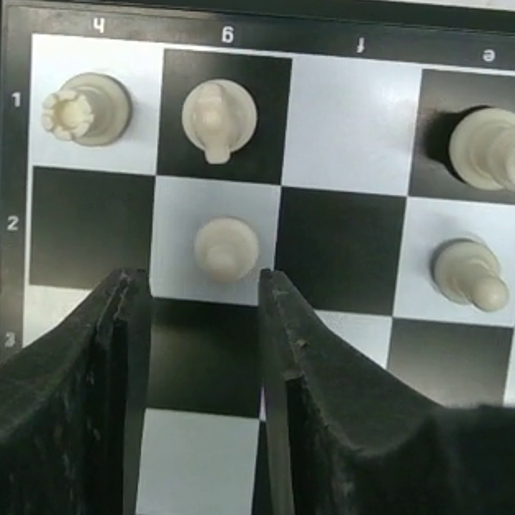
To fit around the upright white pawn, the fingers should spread 1.6 cm.
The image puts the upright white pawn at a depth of 18.2 cm.
